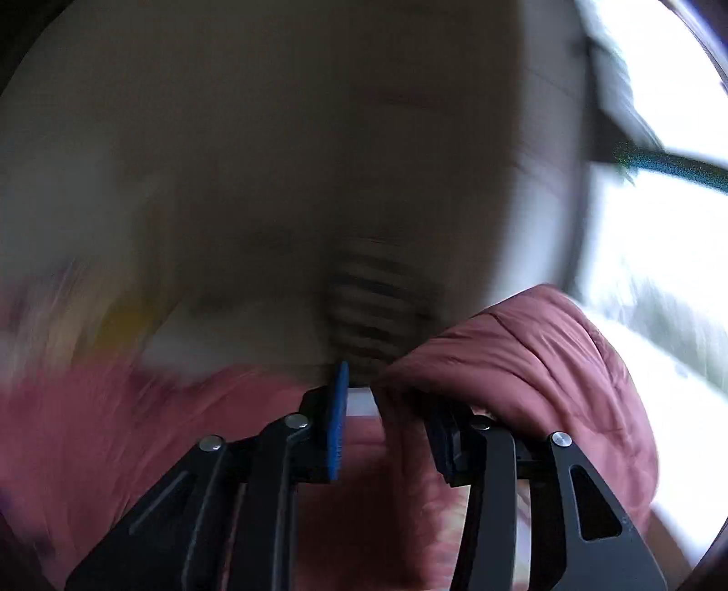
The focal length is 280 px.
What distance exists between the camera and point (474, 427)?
0.069 m

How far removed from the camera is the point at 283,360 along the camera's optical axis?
2.226 feet

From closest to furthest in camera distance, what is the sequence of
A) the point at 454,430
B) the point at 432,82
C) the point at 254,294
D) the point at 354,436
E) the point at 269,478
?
the point at 269,478 → the point at 454,430 → the point at 354,436 → the point at 432,82 → the point at 254,294

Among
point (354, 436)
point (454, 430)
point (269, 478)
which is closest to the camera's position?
point (269, 478)

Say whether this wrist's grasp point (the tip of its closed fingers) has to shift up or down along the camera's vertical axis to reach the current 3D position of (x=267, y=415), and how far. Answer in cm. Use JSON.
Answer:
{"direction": "down", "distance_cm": 6.6}

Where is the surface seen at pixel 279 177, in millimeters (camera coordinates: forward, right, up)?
(878, -285, 429)

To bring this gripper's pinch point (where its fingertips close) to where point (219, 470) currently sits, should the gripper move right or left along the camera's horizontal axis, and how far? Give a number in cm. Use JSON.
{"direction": "left", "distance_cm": 3.5}

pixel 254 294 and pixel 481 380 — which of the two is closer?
pixel 481 380

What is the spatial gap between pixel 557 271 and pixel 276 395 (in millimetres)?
727

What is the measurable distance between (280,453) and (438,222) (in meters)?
0.548

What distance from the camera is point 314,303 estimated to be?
98.7 cm

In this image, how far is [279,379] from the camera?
0.940ft

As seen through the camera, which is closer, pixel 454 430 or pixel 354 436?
pixel 454 430

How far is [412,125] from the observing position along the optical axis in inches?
23.40

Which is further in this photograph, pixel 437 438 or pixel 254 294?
pixel 254 294

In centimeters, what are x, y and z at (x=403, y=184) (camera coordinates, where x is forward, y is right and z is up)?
(64.9, 10.4, 28.7)

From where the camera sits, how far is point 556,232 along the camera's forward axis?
564 mm

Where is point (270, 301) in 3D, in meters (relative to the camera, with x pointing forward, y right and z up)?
(0.960, -0.324, 0.000)

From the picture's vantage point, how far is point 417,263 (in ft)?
2.154

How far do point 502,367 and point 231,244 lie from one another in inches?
39.33

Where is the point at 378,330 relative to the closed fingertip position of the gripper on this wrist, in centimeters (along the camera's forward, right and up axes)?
(62.0, 4.3, -4.2)

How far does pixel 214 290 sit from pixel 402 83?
93.3cm

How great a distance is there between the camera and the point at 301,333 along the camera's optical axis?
80.4 centimetres

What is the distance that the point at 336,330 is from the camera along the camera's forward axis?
0.836 m

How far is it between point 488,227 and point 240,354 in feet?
2.166

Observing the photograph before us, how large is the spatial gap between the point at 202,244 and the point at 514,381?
40.79 inches

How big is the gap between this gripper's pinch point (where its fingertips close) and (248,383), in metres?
0.198
